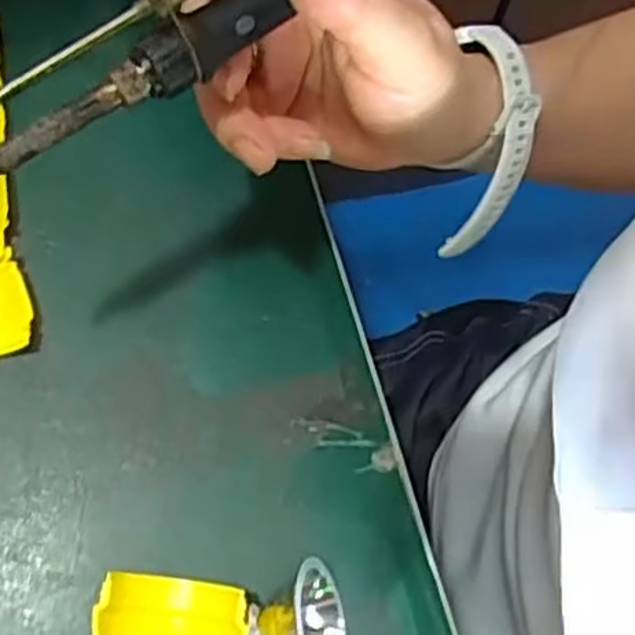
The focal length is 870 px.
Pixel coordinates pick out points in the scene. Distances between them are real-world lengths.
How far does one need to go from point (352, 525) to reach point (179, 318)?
4.33 inches

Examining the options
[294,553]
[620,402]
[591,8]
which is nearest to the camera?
[620,402]

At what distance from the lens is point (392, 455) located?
0.357 meters

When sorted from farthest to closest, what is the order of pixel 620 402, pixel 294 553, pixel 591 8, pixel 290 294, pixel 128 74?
pixel 591 8 → pixel 290 294 → pixel 294 553 → pixel 620 402 → pixel 128 74

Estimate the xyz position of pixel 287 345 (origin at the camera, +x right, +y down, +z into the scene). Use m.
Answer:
(-0.013, 0.012, 0.374)

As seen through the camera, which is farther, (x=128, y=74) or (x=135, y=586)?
(x=135, y=586)

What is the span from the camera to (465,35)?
333mm

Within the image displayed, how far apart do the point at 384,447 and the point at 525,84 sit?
150mm

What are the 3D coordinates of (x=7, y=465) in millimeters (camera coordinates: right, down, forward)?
(-123, 59, 339)

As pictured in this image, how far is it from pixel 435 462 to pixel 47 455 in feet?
0.675

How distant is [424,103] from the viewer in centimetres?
28.5

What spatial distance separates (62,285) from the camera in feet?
1.195

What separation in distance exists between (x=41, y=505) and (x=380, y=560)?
0.435 ft

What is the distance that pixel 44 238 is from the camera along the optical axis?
369mm

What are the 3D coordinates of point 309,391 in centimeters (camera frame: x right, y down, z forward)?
(-0.4, 3.0, 36.2)

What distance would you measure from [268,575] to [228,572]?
15 millimetres

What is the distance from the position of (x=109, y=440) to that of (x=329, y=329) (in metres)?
0.102

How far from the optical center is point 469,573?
424 millimetres

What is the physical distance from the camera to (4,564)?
1.081 ft

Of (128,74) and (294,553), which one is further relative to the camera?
(294,553)

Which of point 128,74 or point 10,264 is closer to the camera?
point 128,74

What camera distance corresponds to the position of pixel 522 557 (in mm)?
403

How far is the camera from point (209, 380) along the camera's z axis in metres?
0.365
